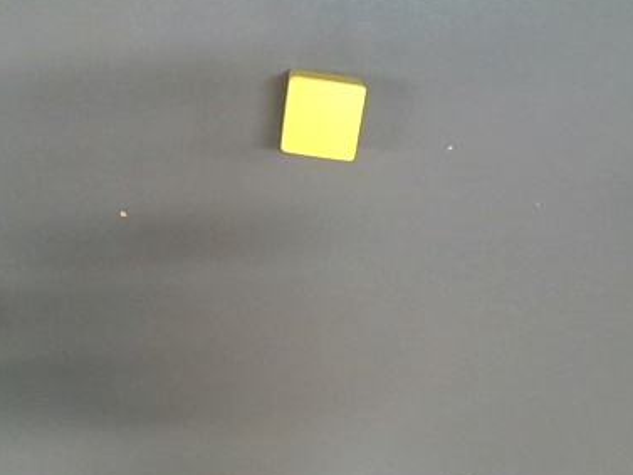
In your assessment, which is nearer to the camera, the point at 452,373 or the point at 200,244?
the point at 200,244

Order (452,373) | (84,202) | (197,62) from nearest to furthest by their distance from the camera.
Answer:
(197,62) < (84,202) < (452,373)

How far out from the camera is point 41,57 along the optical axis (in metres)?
0.44

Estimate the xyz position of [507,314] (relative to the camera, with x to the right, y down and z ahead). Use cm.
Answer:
(15.2, 6.2, 52.3)

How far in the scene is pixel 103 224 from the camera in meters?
0.49

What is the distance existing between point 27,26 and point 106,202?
0.13 m

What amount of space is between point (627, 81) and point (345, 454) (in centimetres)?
37.0

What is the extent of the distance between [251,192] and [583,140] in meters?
0.24

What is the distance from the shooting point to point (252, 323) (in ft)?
1.70

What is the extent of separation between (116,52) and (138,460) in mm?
346

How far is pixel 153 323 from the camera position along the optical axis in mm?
516

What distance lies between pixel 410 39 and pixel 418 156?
0.08 metres

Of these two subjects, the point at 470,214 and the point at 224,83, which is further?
the point at 470,214

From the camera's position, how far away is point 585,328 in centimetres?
52.9

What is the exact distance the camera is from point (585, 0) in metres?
0.44

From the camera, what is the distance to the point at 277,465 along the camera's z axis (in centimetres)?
56.8

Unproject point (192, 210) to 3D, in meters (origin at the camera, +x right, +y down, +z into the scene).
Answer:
(-0.093, -0.020, 0.485)

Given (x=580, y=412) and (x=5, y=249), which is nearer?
(x=5, y=249)

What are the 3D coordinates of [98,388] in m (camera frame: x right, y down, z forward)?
(-0.184, 0.127, 0.536)

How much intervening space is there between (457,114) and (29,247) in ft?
1.10

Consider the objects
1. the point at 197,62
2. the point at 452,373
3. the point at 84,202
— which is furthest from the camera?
the point at 452,373

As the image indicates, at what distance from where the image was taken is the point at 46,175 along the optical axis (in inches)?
18.55

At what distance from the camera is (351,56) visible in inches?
17.74
